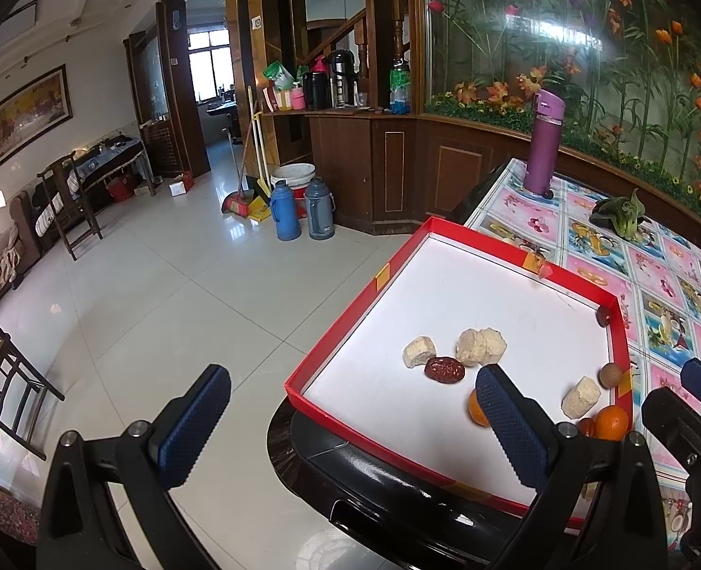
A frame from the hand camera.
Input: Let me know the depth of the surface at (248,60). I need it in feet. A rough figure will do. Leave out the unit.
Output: 5
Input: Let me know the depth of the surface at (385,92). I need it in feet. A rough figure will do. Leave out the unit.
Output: 4
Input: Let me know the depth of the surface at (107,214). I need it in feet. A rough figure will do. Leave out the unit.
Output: 8
